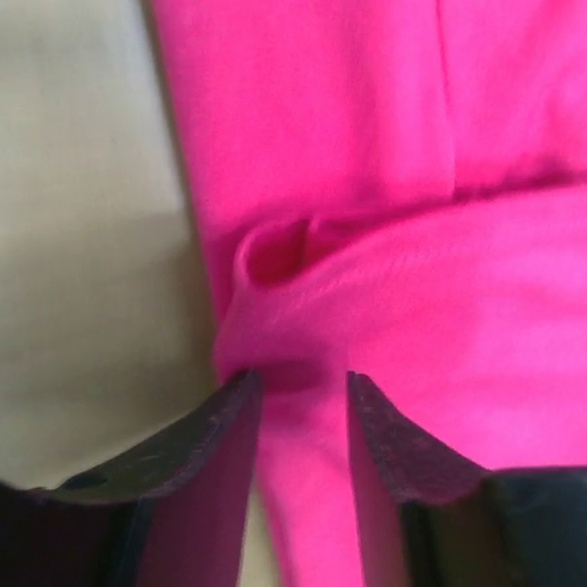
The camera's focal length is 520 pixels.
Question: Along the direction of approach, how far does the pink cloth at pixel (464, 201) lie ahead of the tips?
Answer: Roughly 5.2 cm.

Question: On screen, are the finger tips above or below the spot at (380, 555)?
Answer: In the image, the finger tips are above the spot at (380, 555).

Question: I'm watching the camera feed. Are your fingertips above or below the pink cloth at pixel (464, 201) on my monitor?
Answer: The fingertips appear below the pink cloth at pixel (464, 201) in the picture.

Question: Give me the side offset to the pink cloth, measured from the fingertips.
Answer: My estimate is 5.1 cm right.

